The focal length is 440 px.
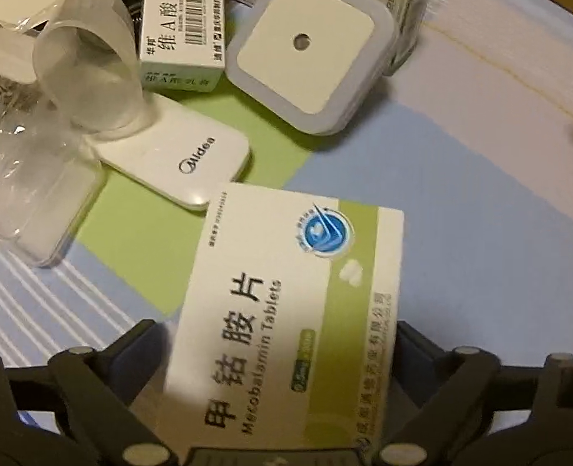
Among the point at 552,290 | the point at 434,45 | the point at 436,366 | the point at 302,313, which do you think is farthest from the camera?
the point at 434,45

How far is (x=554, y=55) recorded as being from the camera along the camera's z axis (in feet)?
0.762

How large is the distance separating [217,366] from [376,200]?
0.322ft

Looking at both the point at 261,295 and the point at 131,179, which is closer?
the point at 261,295

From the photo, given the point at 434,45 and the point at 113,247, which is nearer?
the point at 113,247

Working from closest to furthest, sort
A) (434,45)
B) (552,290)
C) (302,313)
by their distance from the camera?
1. (302,313)
2. (552,290)
3. (434,45)

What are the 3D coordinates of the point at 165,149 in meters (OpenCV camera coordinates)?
(-0.051, -0.035, 0.178)

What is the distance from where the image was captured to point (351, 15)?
16.3cm

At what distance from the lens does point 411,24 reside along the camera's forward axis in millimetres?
190

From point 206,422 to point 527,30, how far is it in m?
0.293

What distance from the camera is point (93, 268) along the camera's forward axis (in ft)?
0.561

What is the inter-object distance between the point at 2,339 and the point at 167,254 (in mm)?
85

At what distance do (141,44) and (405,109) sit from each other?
128 mm

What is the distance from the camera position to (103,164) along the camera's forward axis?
19.0 cm

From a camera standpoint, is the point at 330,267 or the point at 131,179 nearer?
the point at 330,267

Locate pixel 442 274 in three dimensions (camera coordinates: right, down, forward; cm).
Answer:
(6.4, 1.7, 17.4)

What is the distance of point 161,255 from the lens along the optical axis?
6.87 inches

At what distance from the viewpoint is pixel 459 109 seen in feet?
0.684

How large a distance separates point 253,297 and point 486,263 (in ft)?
0.339

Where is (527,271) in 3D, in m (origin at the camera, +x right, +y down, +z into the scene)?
(0.107, 0.017, 0.175)

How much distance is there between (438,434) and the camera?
0.217 feet

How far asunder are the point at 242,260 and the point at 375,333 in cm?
5.0

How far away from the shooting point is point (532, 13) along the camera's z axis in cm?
24.9
